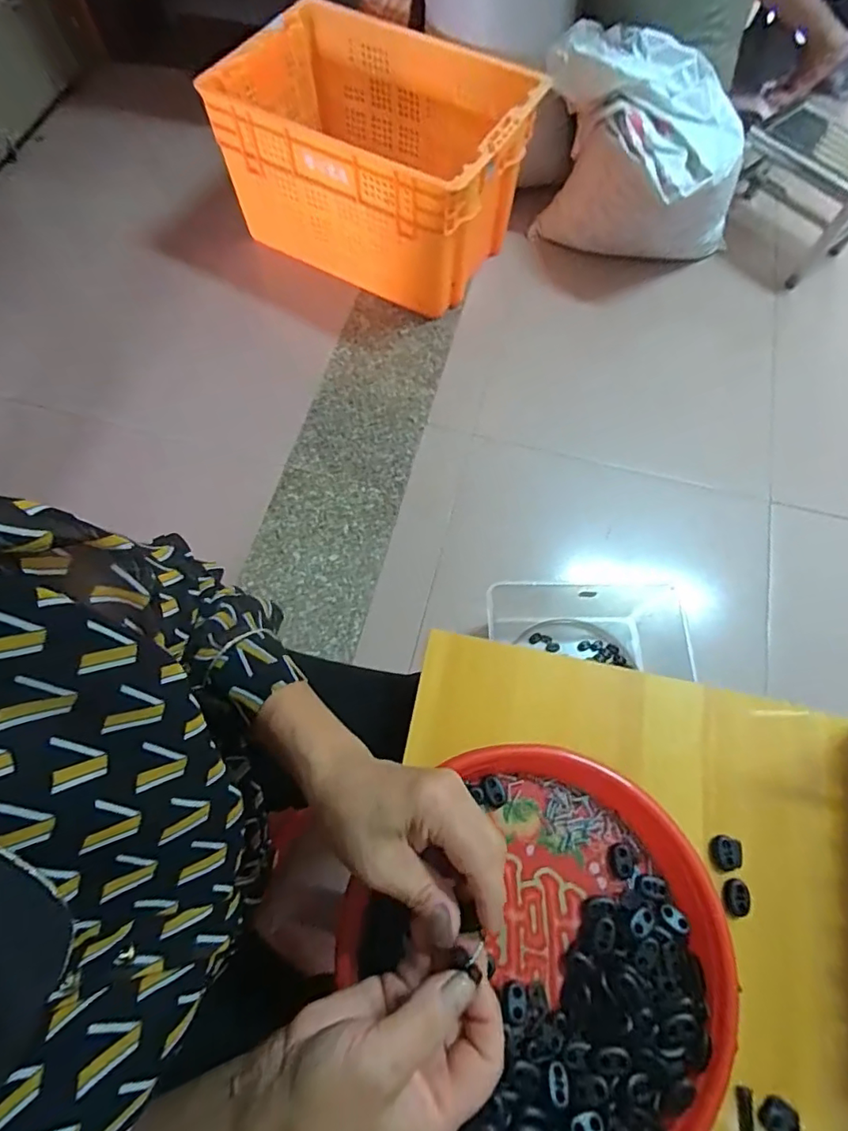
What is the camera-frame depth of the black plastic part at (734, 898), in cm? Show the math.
Edge pixels: (736, 877), (736, 919)
Physical size across the line of sight: about 2.8 cm
Size in the image = 919 - 877 = 42 px
Focal length: about 530 px
Distance = focal length * physical size / size in the image = 530 * 2.8 / 42 = 35.3 cm
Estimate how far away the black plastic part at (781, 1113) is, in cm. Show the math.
Edge pixels: (757, 1115), (799, 1115)
Physical size across the line of sight: about 2.5 cm
Size in the image = 799 - 757 = 42 px
Distance = focal length * physical size / size in the image = 530 * 2.5 / 42 = 31.5 cm
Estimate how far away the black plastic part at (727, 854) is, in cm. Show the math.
Edge pixels: (725, 834), (725, 873)
Physical size across the line of sight: about 2.7 cm
Size in the image = 873 - 834 = 39 px
Distance = focal length * physical size / size in the image = 530 * 2.7 / 39 = 36.7 cm
